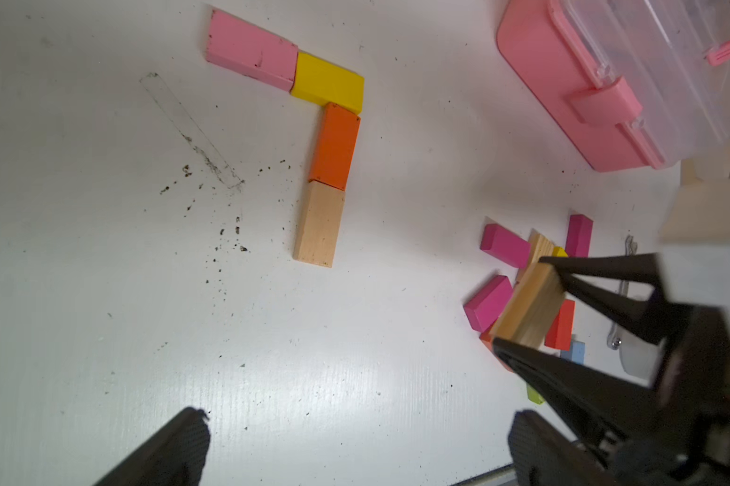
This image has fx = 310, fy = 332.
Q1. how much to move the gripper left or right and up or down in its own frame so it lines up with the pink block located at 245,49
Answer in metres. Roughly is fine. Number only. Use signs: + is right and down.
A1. [-0.08, -0.10]

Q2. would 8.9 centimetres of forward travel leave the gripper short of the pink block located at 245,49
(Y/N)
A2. Y

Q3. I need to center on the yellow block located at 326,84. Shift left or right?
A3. left

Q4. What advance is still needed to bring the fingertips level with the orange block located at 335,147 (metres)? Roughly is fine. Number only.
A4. 0.19

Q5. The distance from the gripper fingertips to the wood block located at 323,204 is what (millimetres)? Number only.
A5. 173

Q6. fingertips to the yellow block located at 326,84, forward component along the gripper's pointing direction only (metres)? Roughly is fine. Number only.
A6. 0.21

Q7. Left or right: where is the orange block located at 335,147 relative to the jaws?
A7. left

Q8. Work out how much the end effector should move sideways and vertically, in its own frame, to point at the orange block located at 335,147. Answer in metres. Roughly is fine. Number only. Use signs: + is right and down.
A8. [-0.02, -0.04]

